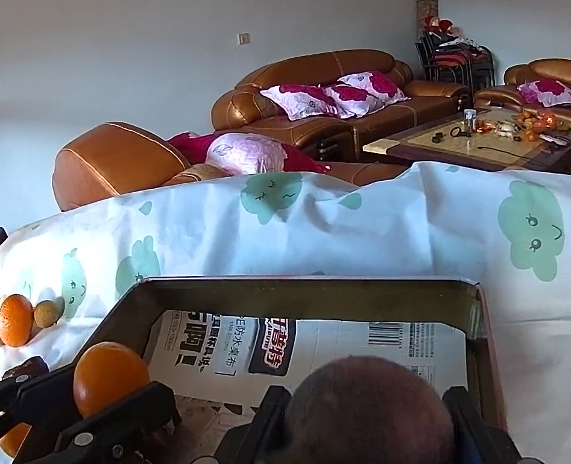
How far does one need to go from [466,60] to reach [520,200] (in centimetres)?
383.7

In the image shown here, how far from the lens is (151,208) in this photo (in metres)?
0.290

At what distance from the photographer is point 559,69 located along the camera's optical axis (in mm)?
2633

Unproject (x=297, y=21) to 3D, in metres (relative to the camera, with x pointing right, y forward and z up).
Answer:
(0.007, 2.858, 1.840)

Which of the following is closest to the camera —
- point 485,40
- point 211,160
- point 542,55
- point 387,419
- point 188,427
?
point 387,419

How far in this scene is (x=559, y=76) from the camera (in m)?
2.617

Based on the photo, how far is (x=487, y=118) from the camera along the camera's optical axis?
70.83 inches

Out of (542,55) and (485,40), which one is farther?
(485,40)

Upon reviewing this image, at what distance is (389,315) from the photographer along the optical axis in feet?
0.603

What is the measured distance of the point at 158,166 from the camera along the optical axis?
46.32 inches

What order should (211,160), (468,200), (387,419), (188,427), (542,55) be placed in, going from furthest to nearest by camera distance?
(542,55), (211,160), (468,200), (188,427), (387,419)

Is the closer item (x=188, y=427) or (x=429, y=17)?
(x=188, y=427)

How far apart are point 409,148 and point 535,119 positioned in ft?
2.707

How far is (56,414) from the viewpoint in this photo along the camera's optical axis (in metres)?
0.127

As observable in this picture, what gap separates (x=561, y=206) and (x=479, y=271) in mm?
72

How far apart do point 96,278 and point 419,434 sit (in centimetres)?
29.7

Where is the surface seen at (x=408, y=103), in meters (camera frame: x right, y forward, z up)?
(0.932, 2.762, 1.073)

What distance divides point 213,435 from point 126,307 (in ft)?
0.310

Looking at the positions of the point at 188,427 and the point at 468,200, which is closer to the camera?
the point at 188,427

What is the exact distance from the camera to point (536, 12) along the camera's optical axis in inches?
109.39

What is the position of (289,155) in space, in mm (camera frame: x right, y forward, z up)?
(7, 1459, 303)

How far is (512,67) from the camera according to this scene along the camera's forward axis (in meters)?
3.064

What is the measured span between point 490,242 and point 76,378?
22.3 cm
